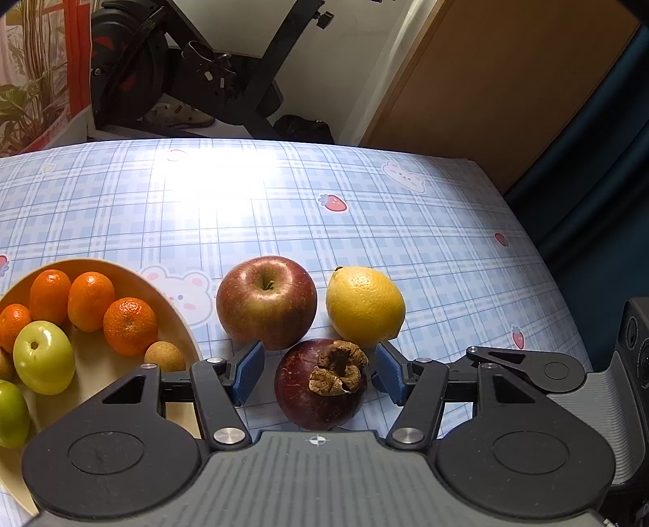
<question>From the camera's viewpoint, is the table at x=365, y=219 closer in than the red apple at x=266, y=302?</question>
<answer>no</answer>
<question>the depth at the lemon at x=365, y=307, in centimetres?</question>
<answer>Looks like 19.8cm.</answer>
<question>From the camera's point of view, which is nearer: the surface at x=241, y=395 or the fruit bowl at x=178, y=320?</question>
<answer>That's the surface at x=241, y=395.</answer>
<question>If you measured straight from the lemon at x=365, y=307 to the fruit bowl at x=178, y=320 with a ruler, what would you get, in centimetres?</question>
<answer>roughly 12.0cm</answer>
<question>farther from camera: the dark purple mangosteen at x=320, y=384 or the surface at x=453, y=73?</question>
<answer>The surface at x=453, y=73 lies farther out.</answer>
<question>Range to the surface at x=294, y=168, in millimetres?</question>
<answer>The camera is 313mm from the surface at x=294, y=168.</answer>
